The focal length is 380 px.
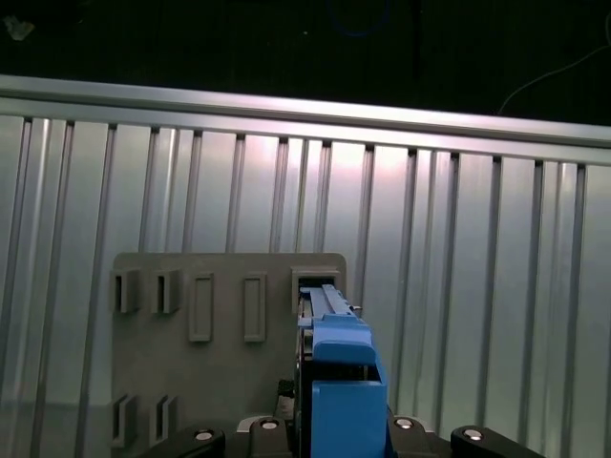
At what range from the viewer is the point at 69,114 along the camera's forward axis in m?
0.345

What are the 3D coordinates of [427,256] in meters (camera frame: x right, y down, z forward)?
(0.111, 0.021, 0.346)

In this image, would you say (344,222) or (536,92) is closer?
(344,222)

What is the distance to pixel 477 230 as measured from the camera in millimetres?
347

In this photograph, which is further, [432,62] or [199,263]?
[432,62]

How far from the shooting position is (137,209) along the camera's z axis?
34.3 cm

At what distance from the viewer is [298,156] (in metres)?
0.346

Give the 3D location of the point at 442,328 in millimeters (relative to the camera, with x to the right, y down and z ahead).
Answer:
(125, 87, 344)

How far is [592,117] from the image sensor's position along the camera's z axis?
3.849ft

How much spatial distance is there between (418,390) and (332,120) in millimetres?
259

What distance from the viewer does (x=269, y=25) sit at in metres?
1.180

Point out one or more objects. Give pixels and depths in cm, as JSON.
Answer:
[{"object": "fixture plate", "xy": [221, 353], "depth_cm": 33.1}]

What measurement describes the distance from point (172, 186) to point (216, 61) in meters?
0.979

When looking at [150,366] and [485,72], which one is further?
[485,72]

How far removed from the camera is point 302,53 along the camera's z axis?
1173mm

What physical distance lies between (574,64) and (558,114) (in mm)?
171

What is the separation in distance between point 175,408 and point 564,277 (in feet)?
1.217

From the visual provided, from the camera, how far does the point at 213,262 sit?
0.333m
